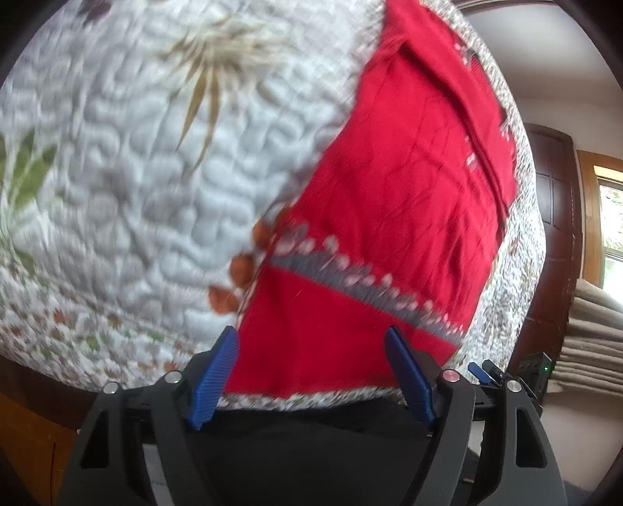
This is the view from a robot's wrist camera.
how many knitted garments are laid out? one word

One

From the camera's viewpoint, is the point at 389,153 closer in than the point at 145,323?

no

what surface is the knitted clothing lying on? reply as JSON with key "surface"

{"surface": "quilted bedspread"}

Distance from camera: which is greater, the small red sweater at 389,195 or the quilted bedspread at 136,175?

small red sweater

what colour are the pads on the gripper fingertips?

Blue

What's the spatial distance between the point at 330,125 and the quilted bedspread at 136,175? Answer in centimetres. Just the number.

13.0

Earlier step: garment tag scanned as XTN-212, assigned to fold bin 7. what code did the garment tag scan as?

XTN-212

